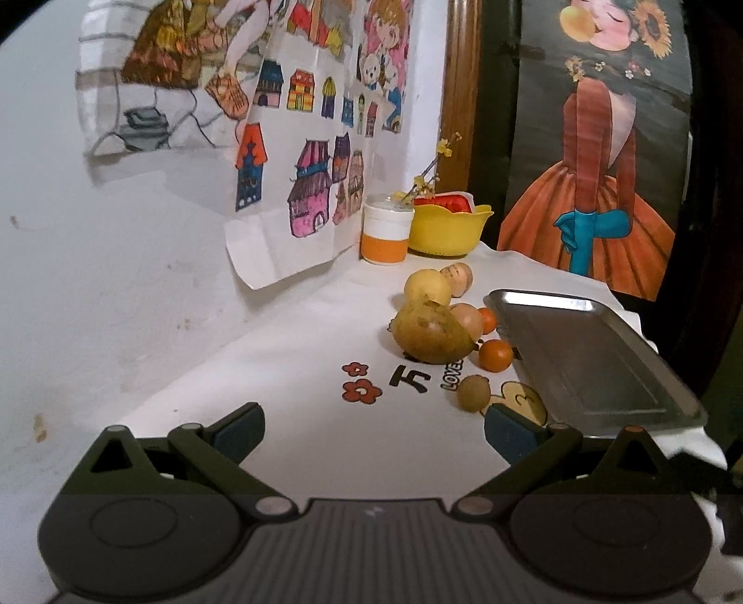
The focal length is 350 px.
Name the smaller of the two real objects: the white-and-orange cup or the small brown kiwi-like fruit at (474, 393).

The small brown kiwi-like fruit

From the viewpoint of the camera, is the yellow round fruit at (427, 287) to the right or left of the empty metal tray at (590, 363)?

Left

The empty metal tray at (590, 363) is where the large brownish-green mango has to end up. Which way does it move, left or right?

Right

quick depth q: does the empty metal tray at (590, 363) need to go farther from the cam or closer to the cam to get to the yellow bowl at (451, 230)?

Farther

In the wrist camera image, does the empty metal tray at (590, 363) need to be moved right or left to be at the yellow bowl at (451, 230)?

Left

The empty metal tray at (590, 363) is where the white-and-orange cup has to end up. Which way does it move, left or right?

Right

in this photo, which way does the empty metal tray at (590, 363) have to slide to end up at the small brown kiwi-like fruit at (474, 393): right or left?

Left

The small brown kiwi-like fruit at (474, 393) is fixed in place. Closer to the camera or farther from it: which way does the yellow bowl at (451, 230) have to go to reach it?

Closer

